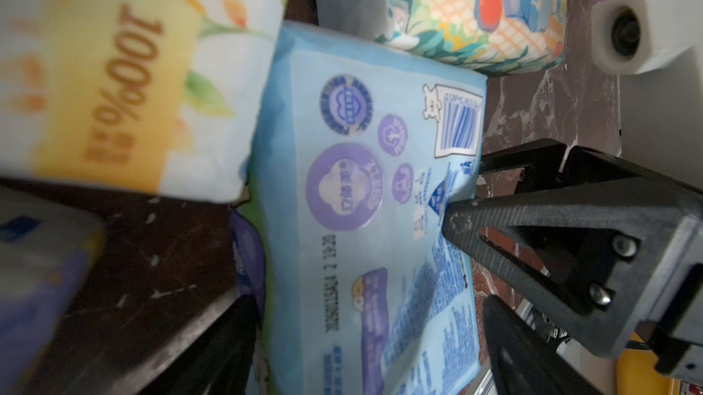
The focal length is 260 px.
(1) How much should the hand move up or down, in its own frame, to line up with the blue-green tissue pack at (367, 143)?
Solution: Up: 58 millimetres
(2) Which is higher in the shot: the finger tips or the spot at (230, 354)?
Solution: The finger tips
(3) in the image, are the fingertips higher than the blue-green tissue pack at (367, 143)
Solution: No
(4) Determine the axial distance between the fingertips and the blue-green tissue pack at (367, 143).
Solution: 8 millimetres
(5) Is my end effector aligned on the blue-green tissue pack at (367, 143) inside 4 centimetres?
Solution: No
